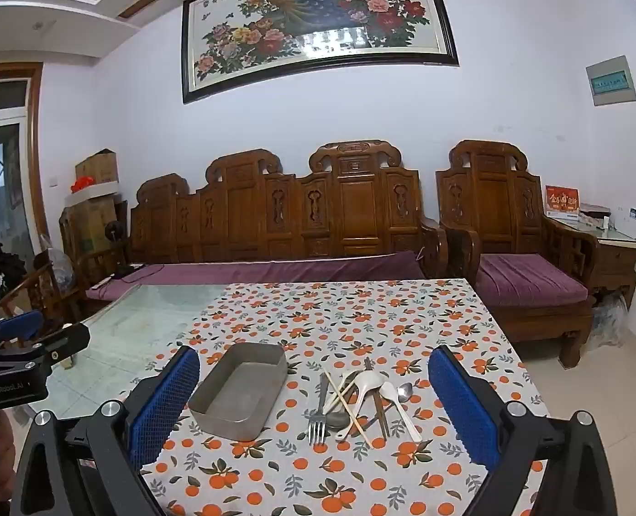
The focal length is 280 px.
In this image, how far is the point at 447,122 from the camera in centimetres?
136.8

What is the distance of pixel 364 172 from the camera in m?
1.527

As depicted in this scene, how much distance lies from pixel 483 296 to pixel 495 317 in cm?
9.5

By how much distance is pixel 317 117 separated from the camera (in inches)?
59.76

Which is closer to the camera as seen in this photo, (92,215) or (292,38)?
(292,38)

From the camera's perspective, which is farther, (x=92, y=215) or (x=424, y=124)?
(x=92, y=215)

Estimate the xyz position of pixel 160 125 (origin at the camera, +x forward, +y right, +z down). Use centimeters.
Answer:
(170.9, -118.1, -101.9)

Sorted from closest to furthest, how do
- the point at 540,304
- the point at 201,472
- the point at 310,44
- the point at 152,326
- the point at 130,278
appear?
the point at 201,472
the point at 152,326
the point at 540,304
the point at 310,44
the point at 130,278

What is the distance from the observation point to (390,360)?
1.761ft

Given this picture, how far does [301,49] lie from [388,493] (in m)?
1.964

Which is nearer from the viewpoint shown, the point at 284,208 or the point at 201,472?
the point at 201,472

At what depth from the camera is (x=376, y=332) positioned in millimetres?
644

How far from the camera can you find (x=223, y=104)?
1590 mm

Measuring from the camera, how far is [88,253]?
5.057 feet

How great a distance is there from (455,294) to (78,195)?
2473 millimetres

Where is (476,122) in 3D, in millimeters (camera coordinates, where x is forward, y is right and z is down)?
(1326, 929, -805)

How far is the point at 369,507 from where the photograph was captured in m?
0.245

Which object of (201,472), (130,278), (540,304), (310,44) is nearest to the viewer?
(201,472)

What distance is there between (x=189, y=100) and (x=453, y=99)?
1720 millimetres

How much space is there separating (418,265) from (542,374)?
32.41 inches

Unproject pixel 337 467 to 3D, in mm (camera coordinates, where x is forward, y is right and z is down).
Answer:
(314, 29, 294)

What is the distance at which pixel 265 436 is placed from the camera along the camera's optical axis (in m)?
0.380

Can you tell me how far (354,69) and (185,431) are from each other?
1.793m
